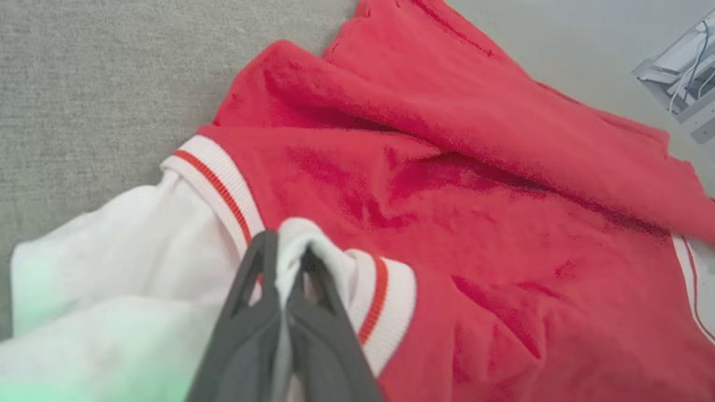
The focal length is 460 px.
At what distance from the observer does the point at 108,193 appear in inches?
5.30

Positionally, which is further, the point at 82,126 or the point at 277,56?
the point at 277,56

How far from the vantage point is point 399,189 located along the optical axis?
19.9 centimetres

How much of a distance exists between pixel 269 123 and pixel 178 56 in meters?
0.05

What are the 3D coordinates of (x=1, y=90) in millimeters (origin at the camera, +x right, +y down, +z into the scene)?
(-116, -37, 134)

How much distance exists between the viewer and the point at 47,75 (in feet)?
0.48

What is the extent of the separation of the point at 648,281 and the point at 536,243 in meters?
0.09

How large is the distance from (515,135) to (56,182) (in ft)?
0.67

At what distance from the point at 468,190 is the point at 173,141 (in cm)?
13.7

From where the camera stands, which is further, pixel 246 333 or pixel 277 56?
pixel 277 56

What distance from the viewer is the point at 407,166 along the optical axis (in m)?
0.20

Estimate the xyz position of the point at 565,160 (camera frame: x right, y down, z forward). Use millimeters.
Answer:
(112, -22, 260)

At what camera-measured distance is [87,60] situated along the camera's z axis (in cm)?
15.8

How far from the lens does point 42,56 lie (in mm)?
149

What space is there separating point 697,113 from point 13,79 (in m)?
1.58

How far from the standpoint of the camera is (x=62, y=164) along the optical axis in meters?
0.13

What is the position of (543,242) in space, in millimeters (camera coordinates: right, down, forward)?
(93, 21, 243)

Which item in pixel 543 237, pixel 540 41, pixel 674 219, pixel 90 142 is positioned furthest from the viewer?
pixel 540 41

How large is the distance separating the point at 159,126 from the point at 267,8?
0.373ft

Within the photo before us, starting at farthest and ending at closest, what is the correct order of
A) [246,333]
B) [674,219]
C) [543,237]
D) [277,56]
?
[674,219] → [543,237] → [277,56] → [246,333]

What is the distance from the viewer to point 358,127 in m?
0.20

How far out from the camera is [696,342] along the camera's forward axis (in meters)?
0.28

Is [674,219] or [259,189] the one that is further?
[674,219]
